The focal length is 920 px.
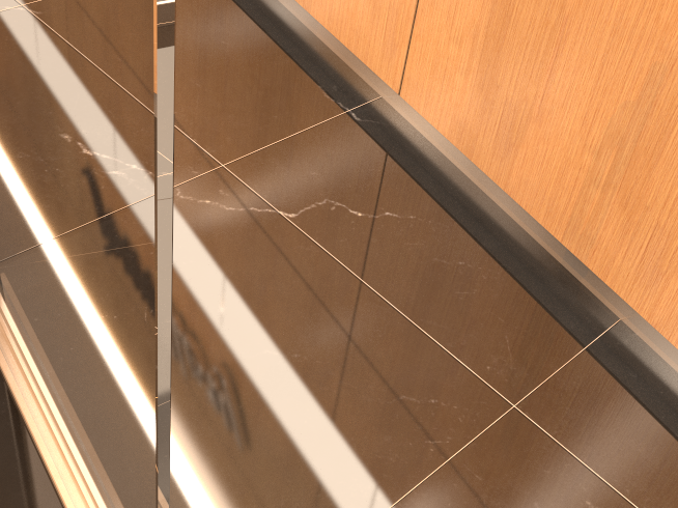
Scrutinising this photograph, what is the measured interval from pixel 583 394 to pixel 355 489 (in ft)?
1.90

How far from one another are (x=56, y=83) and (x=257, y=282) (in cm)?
112

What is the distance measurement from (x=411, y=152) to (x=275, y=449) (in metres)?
1.08

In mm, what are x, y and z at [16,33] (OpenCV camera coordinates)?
(-407, -278, 1154)

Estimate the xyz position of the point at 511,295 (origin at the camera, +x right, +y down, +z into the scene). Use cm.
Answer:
(42, 10, 221)

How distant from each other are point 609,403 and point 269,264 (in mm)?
831

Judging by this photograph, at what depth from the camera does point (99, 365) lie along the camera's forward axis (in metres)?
1.30

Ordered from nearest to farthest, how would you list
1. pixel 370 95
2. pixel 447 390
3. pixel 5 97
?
pixel 5 97 → pixel 447 390 → pixel 370 95

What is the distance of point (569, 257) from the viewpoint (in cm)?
229

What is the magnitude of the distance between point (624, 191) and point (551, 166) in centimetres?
22

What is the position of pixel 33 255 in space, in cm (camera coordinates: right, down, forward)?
(-49, 0, 147)

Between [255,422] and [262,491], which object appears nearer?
[262,491]

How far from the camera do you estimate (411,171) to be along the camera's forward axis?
99.4 inches

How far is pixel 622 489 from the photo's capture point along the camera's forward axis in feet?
6.06

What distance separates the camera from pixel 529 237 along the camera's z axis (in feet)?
7.81

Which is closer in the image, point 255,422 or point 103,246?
point 103,246

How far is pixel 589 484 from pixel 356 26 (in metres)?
1.48

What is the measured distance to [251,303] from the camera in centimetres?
209

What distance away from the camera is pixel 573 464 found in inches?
73.8

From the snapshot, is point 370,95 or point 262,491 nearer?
point 262,491

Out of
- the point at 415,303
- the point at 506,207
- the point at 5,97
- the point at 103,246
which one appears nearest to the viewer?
the point at 103,246

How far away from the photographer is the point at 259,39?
2.93 meters

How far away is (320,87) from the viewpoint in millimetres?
2774
